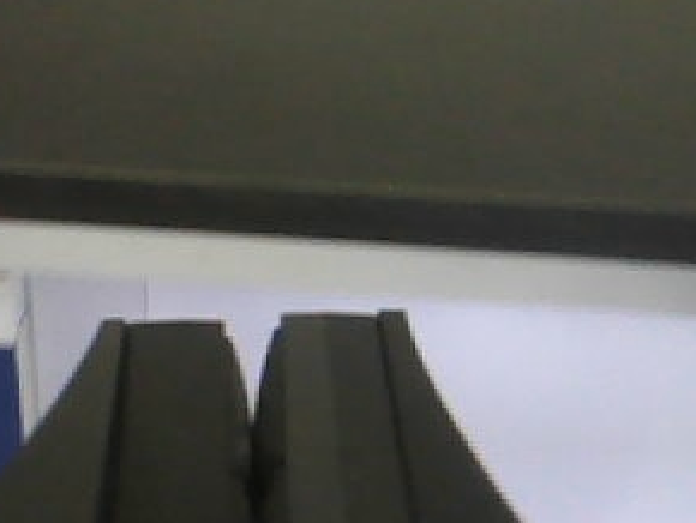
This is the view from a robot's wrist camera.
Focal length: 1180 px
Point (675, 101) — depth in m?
0.500 m
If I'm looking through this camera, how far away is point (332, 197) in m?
0.435 m
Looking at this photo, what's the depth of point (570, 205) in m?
0.436 m
